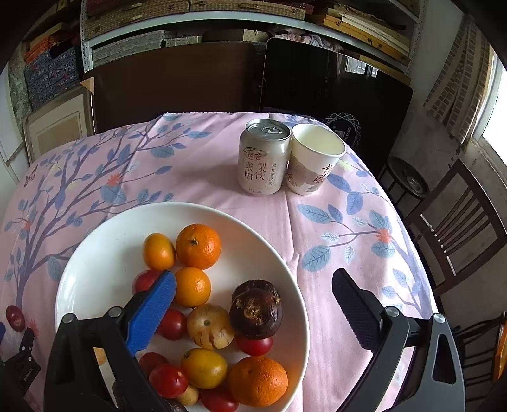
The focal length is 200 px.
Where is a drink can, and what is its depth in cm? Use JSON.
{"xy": [265, 151], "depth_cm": 21.0}
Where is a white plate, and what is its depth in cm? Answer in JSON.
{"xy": [101, 271], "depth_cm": 16.0}
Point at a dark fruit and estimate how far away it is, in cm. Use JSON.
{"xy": [256, 311], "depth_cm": 13.2}
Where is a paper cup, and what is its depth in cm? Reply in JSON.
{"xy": [303, 168], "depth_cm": 23.4}
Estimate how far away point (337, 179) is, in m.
0.294
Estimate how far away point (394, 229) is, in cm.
23.8
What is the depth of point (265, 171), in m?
0.231
